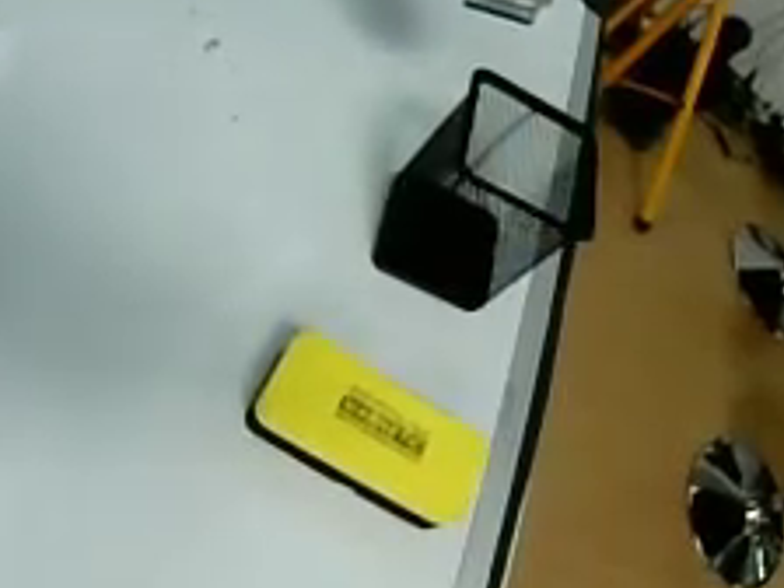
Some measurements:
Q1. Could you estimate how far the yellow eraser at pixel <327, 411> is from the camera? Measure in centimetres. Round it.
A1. ~33 centimetres

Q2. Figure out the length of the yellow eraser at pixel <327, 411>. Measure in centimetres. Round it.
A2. ~11 centimetres

